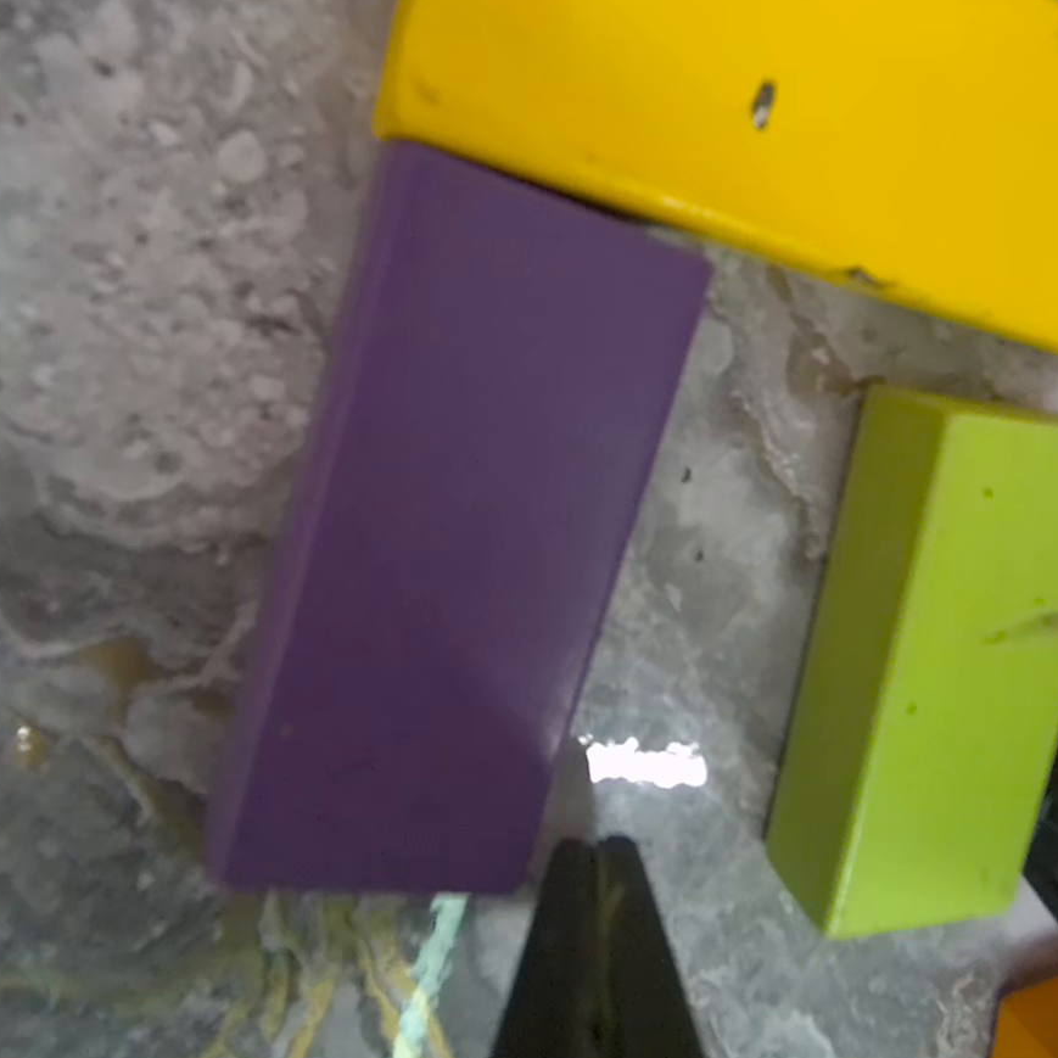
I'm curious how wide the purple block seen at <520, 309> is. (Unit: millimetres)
28 millimeters
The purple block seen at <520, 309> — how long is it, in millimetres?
59 millimeters
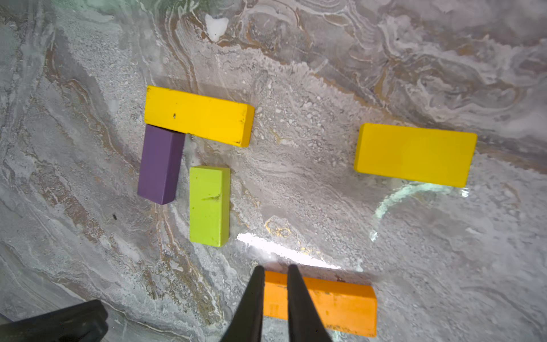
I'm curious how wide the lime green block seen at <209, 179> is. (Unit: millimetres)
33 millimeters
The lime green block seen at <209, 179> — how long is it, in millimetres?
61 millimeters
